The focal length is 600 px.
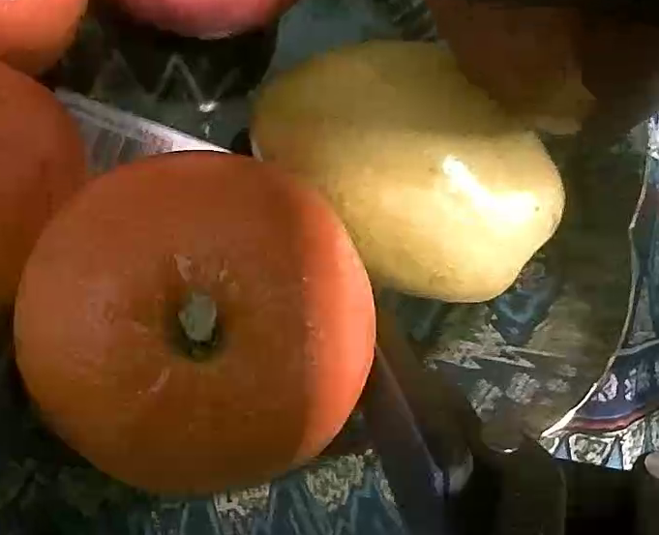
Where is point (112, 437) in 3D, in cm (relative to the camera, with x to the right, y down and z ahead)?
(-3.1, 2.6, 8.2)

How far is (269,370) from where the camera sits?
8.4 cm

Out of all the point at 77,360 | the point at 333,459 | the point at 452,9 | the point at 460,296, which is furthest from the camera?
the point at 333,459

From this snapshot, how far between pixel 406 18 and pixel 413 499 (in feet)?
0.504

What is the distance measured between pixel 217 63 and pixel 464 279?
3.99 inches

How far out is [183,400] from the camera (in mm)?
81

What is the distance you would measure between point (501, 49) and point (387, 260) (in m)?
0.051

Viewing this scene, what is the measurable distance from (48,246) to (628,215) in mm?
146

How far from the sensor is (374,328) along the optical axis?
102mm

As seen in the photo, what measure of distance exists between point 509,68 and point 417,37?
0.093 m

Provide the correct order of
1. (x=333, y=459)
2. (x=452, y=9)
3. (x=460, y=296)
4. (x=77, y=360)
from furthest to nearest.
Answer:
1. (x=333, y=459)
2. (x=460, y=296)
3. (x=452, y=9)
4. (x=77, y=360)

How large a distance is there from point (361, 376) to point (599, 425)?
0.132 m

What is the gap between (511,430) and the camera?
0.287 ft

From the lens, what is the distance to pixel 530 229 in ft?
0.427

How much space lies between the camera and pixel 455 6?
0.099m

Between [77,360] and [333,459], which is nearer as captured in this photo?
[77,360]

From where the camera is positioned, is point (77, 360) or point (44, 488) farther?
point (44, 488)

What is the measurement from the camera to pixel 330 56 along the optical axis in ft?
0.435

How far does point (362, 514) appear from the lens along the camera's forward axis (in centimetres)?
17.3

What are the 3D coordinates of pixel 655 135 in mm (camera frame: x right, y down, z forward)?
(143, -48, 223)

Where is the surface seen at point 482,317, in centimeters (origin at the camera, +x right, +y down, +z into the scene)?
(5.0, 1.7, 19.1)

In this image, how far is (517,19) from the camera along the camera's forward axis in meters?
0.091

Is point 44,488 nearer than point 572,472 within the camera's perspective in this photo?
No
